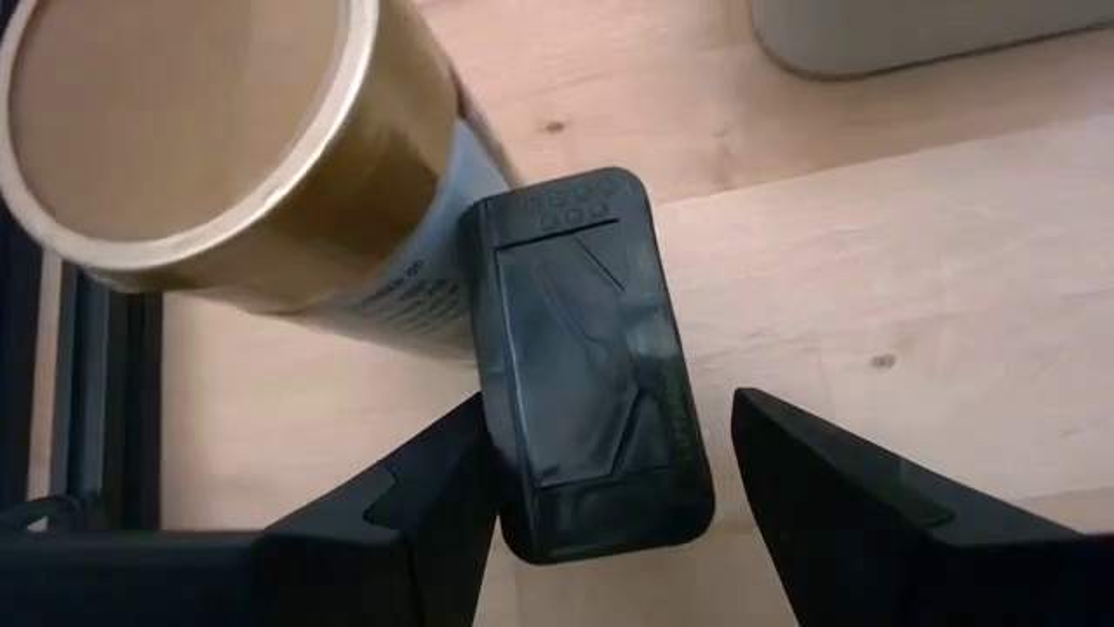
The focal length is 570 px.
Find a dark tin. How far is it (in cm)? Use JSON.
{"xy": [583, 357], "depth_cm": 8.4}
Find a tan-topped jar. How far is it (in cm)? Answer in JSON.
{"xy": [227, 148], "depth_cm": 6.9}
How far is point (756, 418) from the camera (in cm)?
9.1
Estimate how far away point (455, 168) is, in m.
0.088
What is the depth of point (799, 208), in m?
0.160
